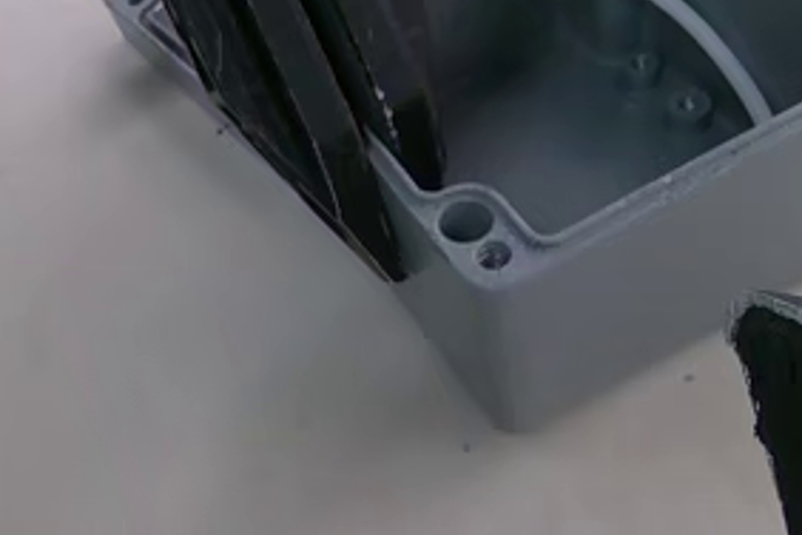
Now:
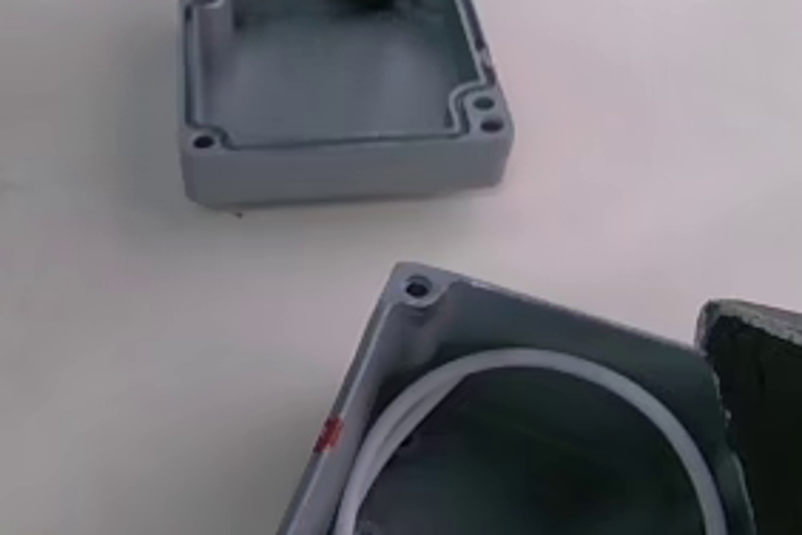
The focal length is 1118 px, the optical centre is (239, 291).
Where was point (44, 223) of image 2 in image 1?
[12, 207]
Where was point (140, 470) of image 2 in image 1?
[154, 391]
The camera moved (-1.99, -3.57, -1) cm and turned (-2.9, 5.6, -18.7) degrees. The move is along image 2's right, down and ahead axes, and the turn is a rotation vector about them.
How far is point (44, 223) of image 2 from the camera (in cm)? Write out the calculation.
Same point in image 1: (12, 207)
Lens distortion: small
Without the rotation = (12, 207) rotated by (2.9, -5.6, 18.7) degrees = (-55, 59)
Disparity in y = 59 − 223 = -164 px
Pixels from centre = 59 − 291 = -232 px
Depth = (focal length × move down − pixels from centre × move ahead) ÷ disparity = (1118 × (-3.57) − (-232) × (-1)) ÷ (-164) = (-3991.26 − 232) ÷ (-164) = -4223.26 ÷ (-164) = 25.8 cm
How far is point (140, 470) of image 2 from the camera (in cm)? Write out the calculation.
Same point in image 1: (154, 391)
Lens distortion: small
Without the rotation = (154, 391) rotated by (2.9, -5.6, 18.7) degrees = (26, 285)
Disparity in y = 285 − 470 = -185 px
Pixels from centre = 285 − 291 = -6 px
Depth = (focal length × move down − pixels from centre × move ahead) ÷ disparity = (1118 × (-3.57) − (-6) × (-1)) ÷ (-185) = (-3991.26 − 6) ÷ (-185) = -3997.26 ÷ (-185) = 21.6 cm
